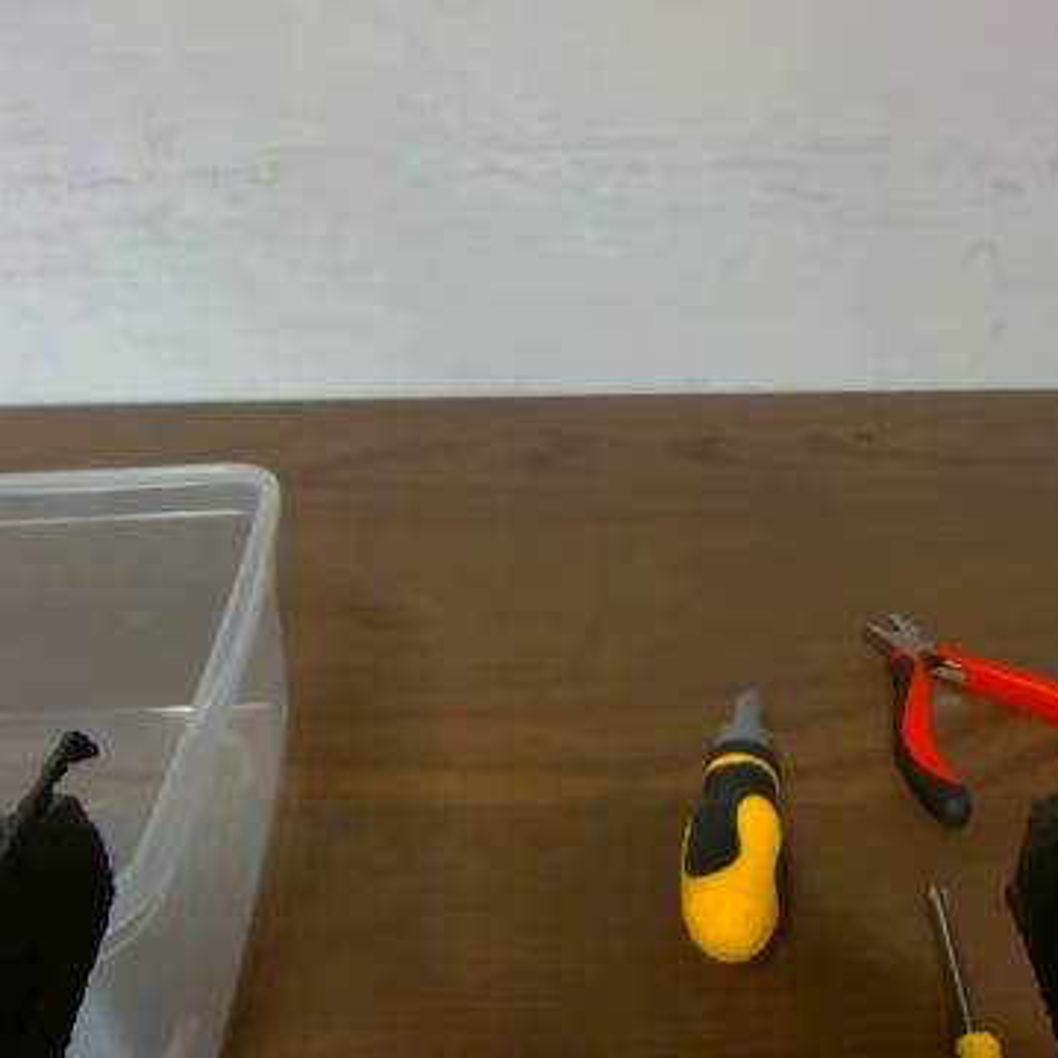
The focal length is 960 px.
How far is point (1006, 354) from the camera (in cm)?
60.3
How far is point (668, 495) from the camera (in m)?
0.50
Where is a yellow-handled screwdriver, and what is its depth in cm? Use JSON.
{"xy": [727, 856], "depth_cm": 26.6}
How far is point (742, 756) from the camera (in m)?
0.31
